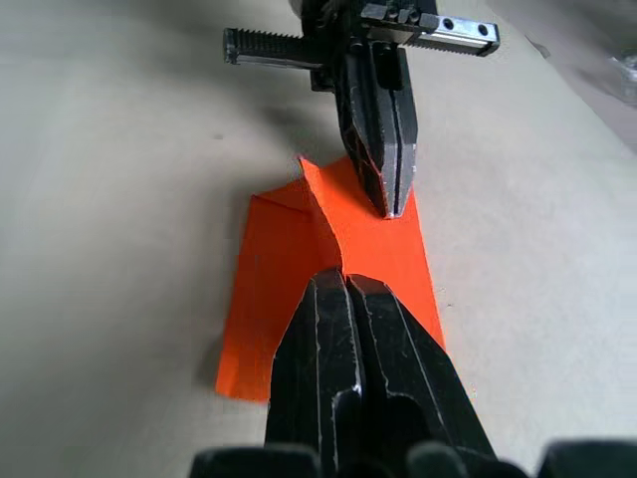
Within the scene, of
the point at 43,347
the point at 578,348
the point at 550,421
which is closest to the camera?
the point at 43,347

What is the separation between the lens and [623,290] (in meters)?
0.187

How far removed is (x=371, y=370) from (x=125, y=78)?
17.6cm

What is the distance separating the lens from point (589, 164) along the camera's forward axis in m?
0.258

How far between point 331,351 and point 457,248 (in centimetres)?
12.4

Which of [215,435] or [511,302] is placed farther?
[511,302]

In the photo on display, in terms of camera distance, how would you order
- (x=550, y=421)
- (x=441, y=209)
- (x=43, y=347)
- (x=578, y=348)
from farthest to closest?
(x=441, y=209)
(x=578, y=348)
(x=550, y=421)
(x=43, y=347)

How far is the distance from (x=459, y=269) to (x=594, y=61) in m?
0.273

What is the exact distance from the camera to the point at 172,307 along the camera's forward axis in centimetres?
12.2

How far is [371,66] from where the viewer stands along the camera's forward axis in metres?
0.155

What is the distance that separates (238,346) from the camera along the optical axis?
120mm

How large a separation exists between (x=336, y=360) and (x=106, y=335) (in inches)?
3.13

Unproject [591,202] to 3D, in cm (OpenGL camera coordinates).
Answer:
(16.3, 2.0, -22.9)

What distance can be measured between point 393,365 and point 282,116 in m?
0.156

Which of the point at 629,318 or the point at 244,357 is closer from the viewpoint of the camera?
the point at 244,357

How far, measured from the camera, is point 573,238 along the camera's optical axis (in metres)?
0.202

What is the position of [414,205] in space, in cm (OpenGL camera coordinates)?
(4.3, 1.4, -17.4)

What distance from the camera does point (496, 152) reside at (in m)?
0.233

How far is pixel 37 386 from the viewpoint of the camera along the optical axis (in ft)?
0.318

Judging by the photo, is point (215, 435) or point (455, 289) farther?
point (455, 289)

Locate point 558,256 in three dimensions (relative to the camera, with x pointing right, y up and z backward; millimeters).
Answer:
(118, -10, -190)

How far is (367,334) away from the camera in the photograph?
0.070m
